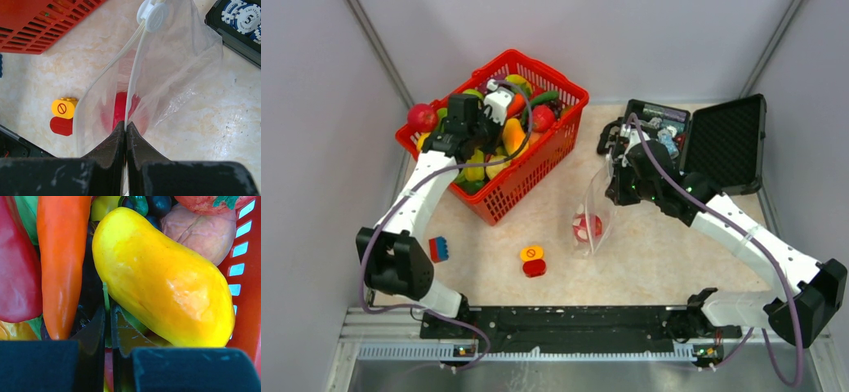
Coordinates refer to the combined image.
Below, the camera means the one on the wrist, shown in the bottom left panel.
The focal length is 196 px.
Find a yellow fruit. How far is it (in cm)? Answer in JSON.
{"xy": [161, 279], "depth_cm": 11.5}
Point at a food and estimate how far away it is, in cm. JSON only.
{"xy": [1, 247], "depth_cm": 12.8}
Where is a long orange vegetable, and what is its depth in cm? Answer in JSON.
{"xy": [62, 252], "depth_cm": 12.7}
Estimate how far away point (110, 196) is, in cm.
18.3
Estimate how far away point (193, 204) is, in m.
0.126
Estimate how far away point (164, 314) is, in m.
0.116
